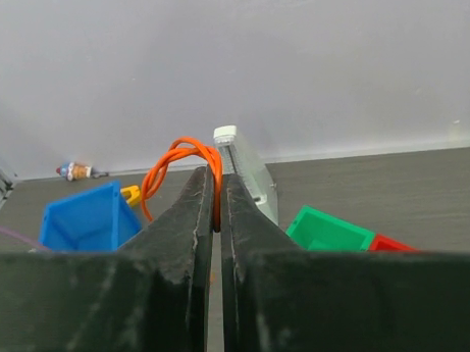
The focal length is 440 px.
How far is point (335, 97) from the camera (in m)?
0.803
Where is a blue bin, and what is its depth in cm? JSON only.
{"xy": [89, 219], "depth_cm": 86.3}
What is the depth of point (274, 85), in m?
0.805
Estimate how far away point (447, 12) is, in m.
0.667
